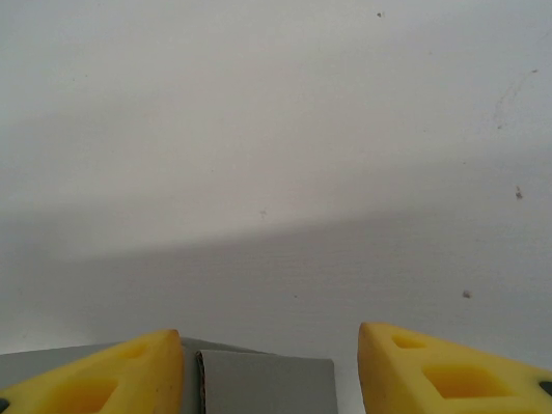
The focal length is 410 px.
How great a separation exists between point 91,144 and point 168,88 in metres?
0.075

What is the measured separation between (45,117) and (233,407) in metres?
0.336

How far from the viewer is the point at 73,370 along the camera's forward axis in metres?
0.074

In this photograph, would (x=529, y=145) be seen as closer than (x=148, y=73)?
Yes

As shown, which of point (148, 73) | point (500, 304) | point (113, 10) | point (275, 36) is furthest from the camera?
point (113, 10)

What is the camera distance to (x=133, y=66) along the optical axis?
0.310 metres

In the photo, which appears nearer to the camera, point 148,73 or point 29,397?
point 29,397

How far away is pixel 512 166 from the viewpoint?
0.176 metres

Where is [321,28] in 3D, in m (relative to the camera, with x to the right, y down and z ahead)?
(0.027, -0.109, 0.243)

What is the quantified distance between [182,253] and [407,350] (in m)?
0.174

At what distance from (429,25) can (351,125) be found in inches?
2.66

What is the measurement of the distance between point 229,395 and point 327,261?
110mm

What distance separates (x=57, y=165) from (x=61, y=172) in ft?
0.035

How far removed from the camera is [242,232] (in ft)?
0.726

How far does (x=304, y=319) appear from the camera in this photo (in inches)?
7.57

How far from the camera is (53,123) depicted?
0.331m

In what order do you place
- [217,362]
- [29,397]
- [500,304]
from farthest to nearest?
1. [500,304]
2. [217,362]
3. [29,397]

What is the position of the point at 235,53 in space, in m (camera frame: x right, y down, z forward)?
(-0.028, -0.103, 0.267)

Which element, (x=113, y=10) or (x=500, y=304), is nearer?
(x=500, y=304)

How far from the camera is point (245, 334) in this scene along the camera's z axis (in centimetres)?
20.1

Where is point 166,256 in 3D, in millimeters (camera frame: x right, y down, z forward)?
(-65, 29, 237)

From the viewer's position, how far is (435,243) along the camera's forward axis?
18.0 cm

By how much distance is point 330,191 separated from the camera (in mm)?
208
